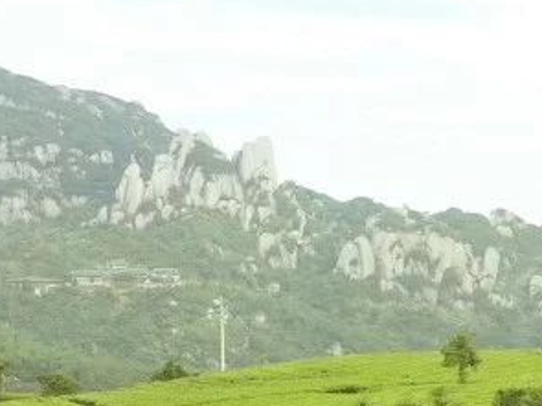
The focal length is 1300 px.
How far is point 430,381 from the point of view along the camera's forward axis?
63.9 meters

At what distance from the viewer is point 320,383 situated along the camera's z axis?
67.4 metres

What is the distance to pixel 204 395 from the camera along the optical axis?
68249 millimetres

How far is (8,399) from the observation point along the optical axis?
7791 centimetres

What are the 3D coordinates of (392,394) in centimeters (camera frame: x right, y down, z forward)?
(549, 875, 5913)

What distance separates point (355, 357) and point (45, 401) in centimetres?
1948

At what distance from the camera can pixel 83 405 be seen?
67880 mm

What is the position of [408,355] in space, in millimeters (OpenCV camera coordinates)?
(8273, 9235, 78241)

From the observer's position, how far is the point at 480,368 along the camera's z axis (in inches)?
2622

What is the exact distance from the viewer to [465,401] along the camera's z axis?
5299cm

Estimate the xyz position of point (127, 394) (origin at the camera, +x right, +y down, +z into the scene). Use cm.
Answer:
(-742, 1019, 7110)

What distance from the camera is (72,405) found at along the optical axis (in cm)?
6779

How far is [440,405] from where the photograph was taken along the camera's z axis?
5374cm
